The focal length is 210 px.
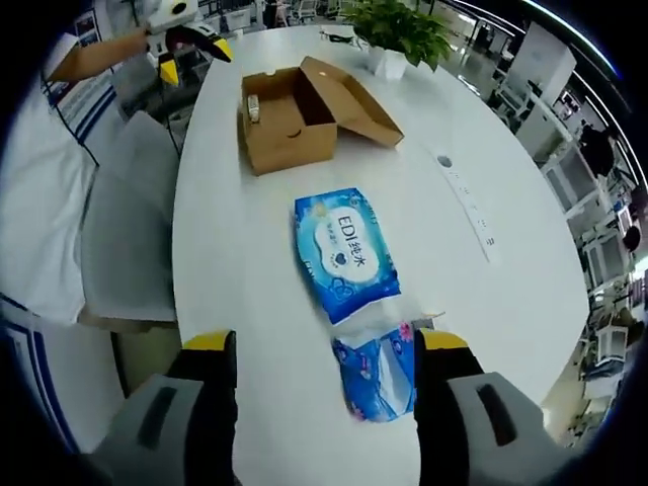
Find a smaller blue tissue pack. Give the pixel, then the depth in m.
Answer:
(375, 377), 0.214 m

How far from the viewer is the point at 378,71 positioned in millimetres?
566

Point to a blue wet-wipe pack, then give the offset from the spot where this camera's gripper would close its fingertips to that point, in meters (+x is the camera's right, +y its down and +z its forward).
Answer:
(344, 247), offset (0.015, -0.045, 0.160)

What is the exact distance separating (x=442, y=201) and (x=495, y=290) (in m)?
0.211

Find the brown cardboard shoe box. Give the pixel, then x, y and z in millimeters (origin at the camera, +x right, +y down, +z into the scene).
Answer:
(289, 122), at (-85, -276, 442)

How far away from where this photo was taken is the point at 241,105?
0.481 m

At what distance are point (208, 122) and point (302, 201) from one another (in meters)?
0.412

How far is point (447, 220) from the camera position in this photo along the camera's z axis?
0.364 metres

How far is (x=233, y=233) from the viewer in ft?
1.098

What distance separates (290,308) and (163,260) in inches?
9.88

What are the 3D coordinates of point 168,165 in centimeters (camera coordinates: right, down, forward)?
(-36.0, -17.0, 37.1)

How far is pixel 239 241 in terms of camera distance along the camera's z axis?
32.9cm

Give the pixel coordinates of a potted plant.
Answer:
(401, 30)

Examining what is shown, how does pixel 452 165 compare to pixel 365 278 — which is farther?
pixel 452 165

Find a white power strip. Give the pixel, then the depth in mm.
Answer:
(471, 208), 381 mm

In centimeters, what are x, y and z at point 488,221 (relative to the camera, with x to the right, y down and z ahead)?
(36.0, -4.1, 37.1)

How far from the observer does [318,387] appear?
25.1cm

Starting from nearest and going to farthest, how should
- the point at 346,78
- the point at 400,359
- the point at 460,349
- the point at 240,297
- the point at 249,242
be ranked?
1. the point at 460,349
2. the point at 400,359
3. the point at 240,297
4. the point at 249,242
5. the point at 346,78

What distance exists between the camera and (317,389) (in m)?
0.250

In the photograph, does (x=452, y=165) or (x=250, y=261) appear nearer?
(x=250, y=261)

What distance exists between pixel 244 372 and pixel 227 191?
31.2 cm

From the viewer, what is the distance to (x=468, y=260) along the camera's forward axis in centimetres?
33.4
